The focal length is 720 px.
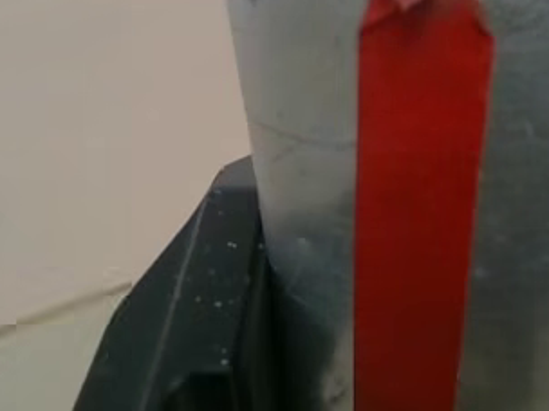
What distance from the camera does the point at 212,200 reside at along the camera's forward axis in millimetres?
76

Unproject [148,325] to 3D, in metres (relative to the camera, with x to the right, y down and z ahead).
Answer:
(-0.011, 0.010, 0.064)

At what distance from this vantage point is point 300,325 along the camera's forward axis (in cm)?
6.9

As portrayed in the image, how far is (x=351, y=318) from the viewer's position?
0.064 metres

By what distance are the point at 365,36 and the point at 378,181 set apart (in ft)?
0.038

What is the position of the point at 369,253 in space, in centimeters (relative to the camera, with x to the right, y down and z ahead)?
(0.8, 0.4, 6.0)

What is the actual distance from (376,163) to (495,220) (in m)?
0.011

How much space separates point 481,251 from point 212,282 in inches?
0.96

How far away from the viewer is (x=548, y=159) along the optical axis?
5.4 cm

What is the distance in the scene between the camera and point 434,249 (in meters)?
0.058

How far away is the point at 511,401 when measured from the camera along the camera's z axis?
66 mm

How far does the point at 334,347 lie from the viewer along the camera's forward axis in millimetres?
67

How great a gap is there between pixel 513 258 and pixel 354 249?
0.013 meters

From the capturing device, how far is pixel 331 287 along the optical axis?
64mm

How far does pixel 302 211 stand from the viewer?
6.3cm

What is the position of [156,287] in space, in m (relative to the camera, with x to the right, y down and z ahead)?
(-0.011, 0.007, 0.068)

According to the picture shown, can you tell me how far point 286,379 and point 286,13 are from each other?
0.038 metres
